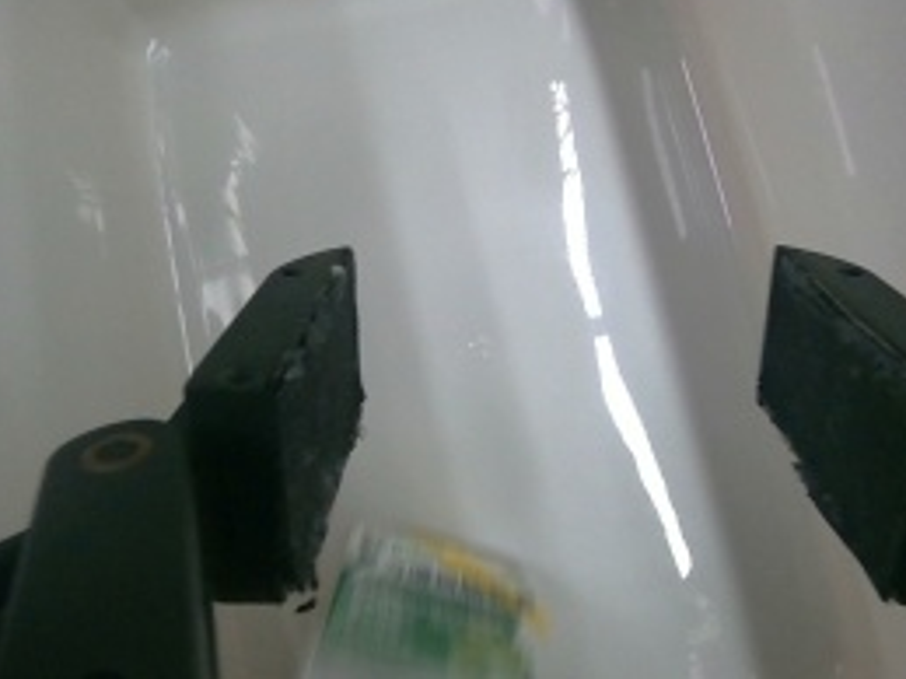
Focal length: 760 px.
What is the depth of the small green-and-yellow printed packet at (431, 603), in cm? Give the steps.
Real size ≈ 5.3 cm
Opposite edges: (330, 603), (536, 603)
Size in the image = 536 - 330 = 206 px
Depth = focal length × real size / size in the image = 760 × 5.3 / 206 = 19.6 cm
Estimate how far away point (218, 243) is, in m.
0.206
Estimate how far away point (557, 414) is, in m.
0.204
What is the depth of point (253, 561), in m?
0.072
